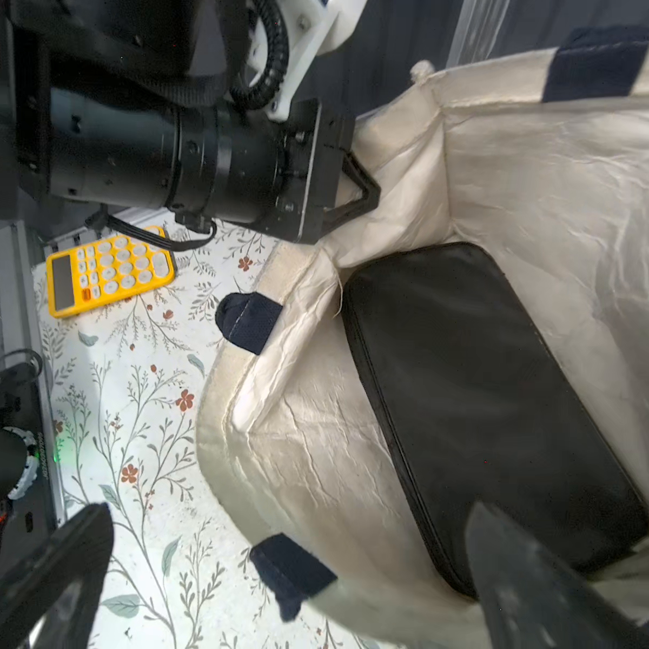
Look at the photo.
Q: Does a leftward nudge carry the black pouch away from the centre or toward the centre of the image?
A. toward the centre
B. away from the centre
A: A
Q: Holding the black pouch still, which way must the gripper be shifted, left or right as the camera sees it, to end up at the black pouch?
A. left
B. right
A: B
